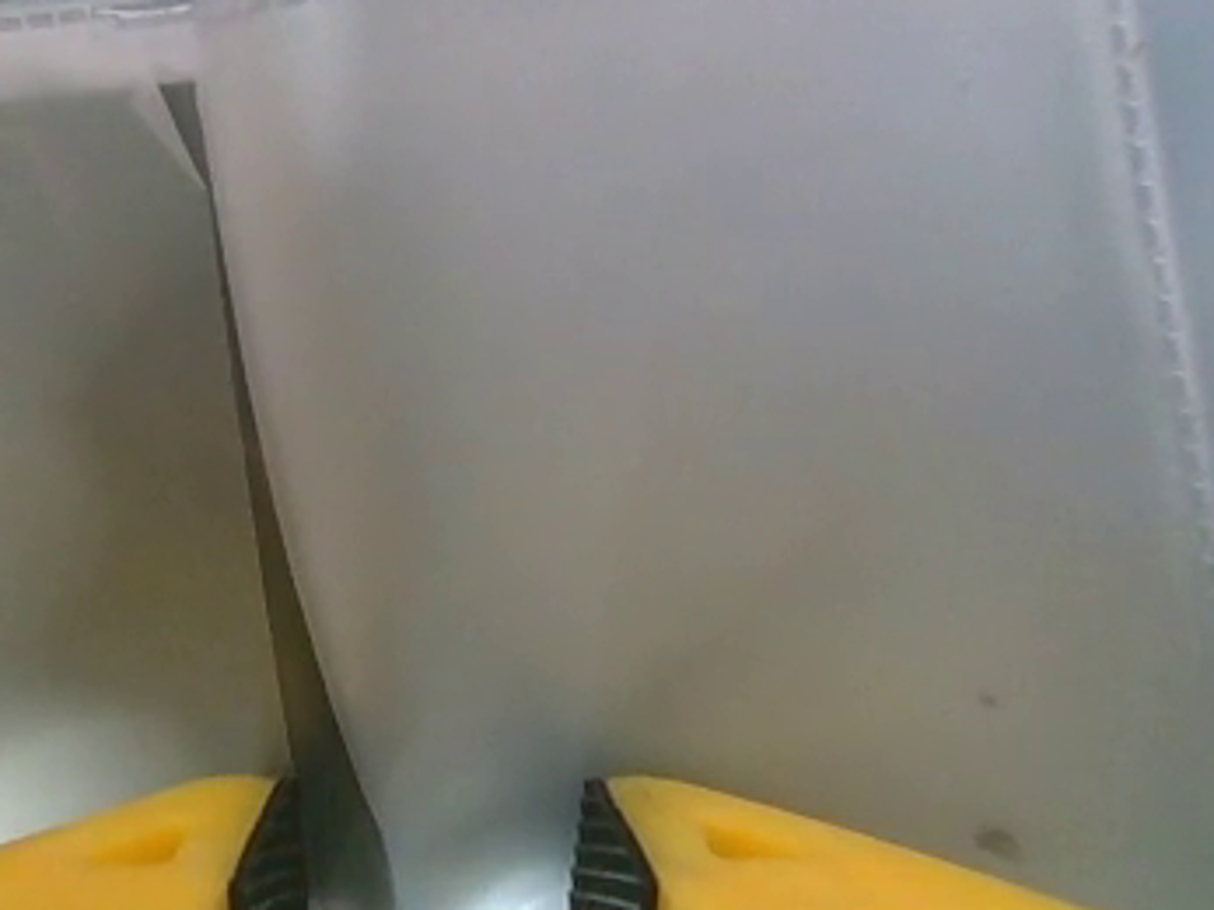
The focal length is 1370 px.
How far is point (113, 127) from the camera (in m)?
0.09
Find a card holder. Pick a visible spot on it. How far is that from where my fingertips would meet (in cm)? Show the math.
Where the fingertips would meet: at (446, 828), depth: about 9.3 cm
Card holder: at (694, 201), depth: about 8.1 cm
Forward = object depth - fingertip depth = 8.1 - 9.3 = -1.2 cm
Right of the fingertips: about 1.5 cm
Down from the fingertips: about -4.2 cm
Straight-line distance = sqrt(forward^2 + right^2 + down^2) = sqrt((-1.2)^2 + 1.5^2 + (-4.2)^2) = 4.6 cm
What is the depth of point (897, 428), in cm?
8.1
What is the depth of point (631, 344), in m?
0.08
